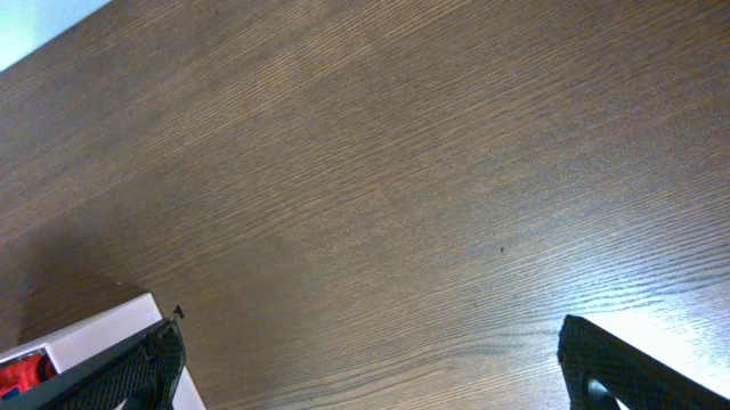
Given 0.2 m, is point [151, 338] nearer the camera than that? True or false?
True.
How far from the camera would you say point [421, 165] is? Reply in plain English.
From the viewpoint of this photo, point [421, 165] is 0.310 m away.
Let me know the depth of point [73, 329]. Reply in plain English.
The depth of point [73, 329] is 0.291 m.
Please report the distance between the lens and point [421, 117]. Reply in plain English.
From where the picture was taken, point [421, 117] is about 0.306 m away.
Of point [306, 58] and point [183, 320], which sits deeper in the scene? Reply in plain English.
As for point [306, 58] and point [183, 320], the farther away is point [183, 320].
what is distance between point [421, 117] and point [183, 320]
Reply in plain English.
The distance separating point [421, 117] and point [183, 320] is roughly 0.299 m.
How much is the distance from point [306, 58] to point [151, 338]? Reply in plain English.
The real-world distance between point [306, 58] and point [151, 338] is approximately 0.282 m.
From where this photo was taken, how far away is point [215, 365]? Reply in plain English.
In this image, the depth of point [215, 365] is roughly 0.364 m.
